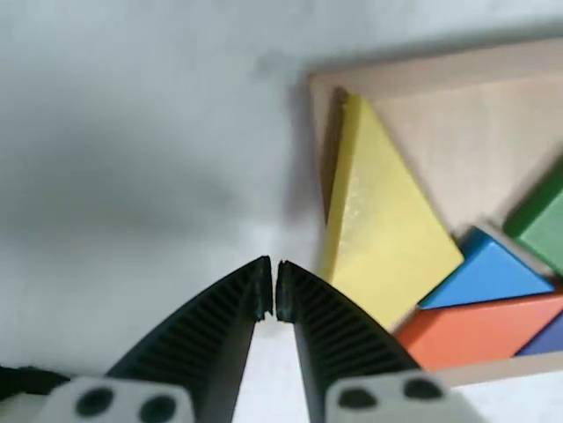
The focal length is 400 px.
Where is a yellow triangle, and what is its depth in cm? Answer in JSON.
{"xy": [380, 231], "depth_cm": 12.9}
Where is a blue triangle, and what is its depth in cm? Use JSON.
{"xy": [486, 273], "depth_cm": 13.4}
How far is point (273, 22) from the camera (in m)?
0.11
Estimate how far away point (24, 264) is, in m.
0.13
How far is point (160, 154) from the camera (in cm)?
12.3
